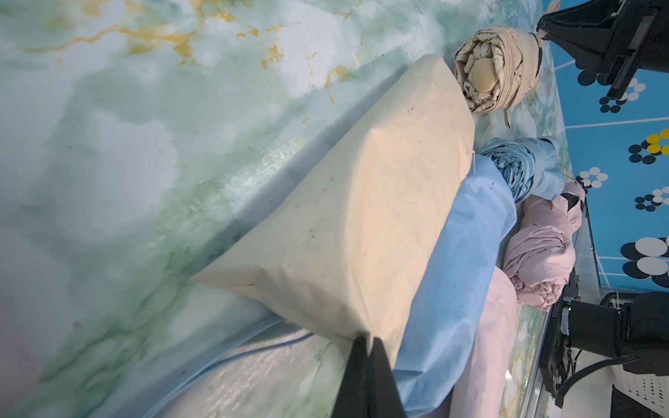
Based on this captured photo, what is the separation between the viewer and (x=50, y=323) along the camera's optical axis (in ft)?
0.271

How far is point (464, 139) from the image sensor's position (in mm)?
175

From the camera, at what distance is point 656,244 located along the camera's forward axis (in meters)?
0.500

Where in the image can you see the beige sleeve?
(361, 209)

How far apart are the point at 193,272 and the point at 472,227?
0.153 metres

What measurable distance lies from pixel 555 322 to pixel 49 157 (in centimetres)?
50.4

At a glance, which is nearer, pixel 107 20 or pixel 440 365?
pixel 107 20

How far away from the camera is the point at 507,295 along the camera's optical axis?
0.686 ft

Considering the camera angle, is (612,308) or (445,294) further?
(612,308)

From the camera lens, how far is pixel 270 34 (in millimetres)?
122

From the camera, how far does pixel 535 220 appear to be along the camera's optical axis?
27.5 centimetres

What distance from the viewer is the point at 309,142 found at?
5.22 inches

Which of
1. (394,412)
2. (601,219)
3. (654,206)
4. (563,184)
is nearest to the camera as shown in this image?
(394,412)

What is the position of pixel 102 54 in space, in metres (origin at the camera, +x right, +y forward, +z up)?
(-0.071, 0.089, 0.045)

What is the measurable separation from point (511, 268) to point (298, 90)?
24.9cm

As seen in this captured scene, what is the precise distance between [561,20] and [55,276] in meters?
0.418

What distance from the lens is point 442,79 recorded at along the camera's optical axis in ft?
0.555

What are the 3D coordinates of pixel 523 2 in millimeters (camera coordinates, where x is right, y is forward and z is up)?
(265, 341, 271)
